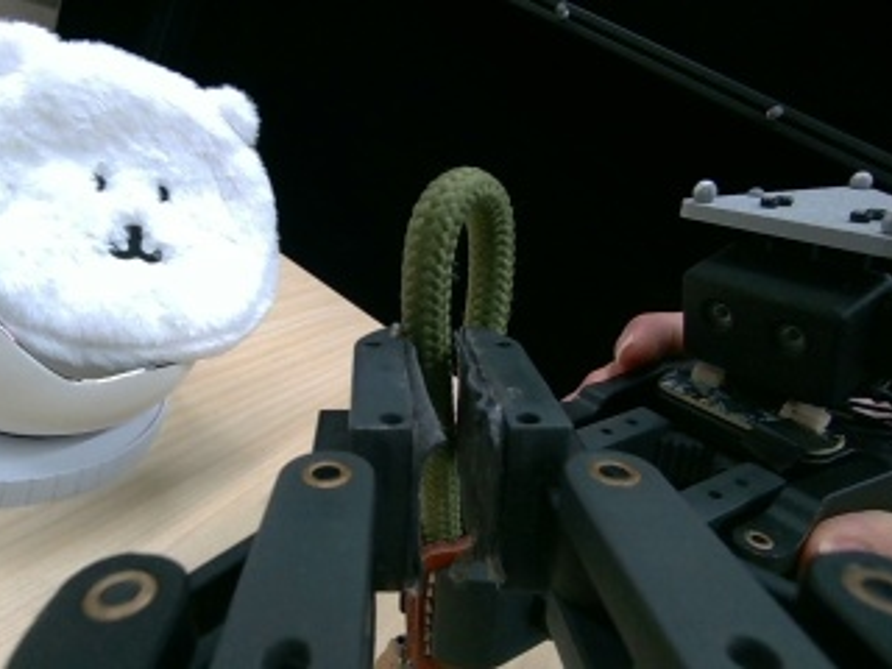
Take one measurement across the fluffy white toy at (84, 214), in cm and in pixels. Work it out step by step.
Real size: about 12.8 cm
Endpoints: (36, 354), (139, 59)
Size in pixels = sqrt((139 - 36)^2 + (354 - 59)^2) = 312 px
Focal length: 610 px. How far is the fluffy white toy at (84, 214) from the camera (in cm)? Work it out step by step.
Depth = focal length * real size / size in pixels = 610 * 12.8 / 312 = 25.0 cm
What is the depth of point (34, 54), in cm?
22.1
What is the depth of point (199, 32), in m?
1.202
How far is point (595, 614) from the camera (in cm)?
6.9
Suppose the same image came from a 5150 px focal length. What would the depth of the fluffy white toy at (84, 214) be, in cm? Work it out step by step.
Depth = focal length * real size / size in pixels = 5150 * 12.8 / 312 = 211.3 cm
